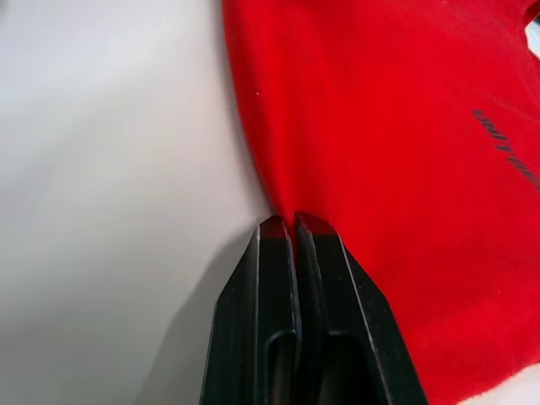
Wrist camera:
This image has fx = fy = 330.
Quick one: the surface at column 282, row 227 or the surface at column 255, row 201, which is farther out from the camera?
A: the surface at column 282, row 227 B: the surface at column 255, row 201
B
Depth of the surface at column 317, row 128 from the viewer?
A: 10.9 centimetres B: 6.3 centimetres
A
I need to know which is nearer the camera, the surface at column 157, row 269 or the surface at column 276, row 60.
A: the surface at column 157, row 269 B: the surface at column 276, row 60
A
How far off is the surface at column 350, row 141 from whoever took this picture?
A: 11.3 centimetres B: 24.2 centimetres C: 110.8 centimetres D: 51.8 centimetres
A
What's the depth of the surface at column 207, row 164 in this frame?
A: 15.0 centimetres B: 10.2 centimetres
B
